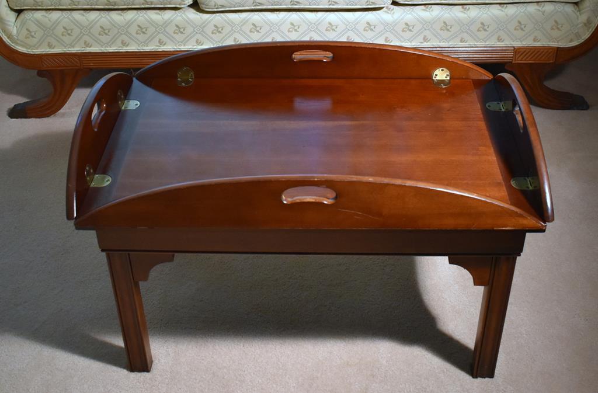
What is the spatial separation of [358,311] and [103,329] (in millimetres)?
588

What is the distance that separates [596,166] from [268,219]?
1.29m

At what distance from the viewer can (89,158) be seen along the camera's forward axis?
132 cm

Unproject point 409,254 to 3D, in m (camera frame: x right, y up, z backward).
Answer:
(0.20, -0.11, -1.27)

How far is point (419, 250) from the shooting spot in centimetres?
126

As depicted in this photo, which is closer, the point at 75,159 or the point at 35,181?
the point at 75,159

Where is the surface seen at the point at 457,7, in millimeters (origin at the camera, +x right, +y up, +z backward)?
(495, 589, -2146)

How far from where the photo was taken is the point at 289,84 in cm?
160

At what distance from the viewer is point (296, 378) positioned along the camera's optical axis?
145 centimetres

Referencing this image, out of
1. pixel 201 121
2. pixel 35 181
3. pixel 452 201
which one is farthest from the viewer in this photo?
pixel 35 181

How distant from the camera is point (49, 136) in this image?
225cm

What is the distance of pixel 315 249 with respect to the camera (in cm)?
127

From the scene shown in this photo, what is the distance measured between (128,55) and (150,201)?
3.85ft

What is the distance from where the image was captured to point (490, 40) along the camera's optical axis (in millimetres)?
2176

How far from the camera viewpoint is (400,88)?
158 cm

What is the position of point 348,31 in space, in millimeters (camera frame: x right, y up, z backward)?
(156, 522, -2178)

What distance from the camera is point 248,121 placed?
147 cm

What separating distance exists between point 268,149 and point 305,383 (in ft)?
1.62

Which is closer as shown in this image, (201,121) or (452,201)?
(452,201)

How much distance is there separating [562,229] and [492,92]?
0.52 m

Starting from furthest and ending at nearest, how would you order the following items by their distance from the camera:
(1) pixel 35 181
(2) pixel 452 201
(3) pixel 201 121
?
(1) pixel 35 181, (3) pixel 201 121, (2) pixel 452 201

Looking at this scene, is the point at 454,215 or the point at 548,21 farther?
the point at 548,21

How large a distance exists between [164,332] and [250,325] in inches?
7.7
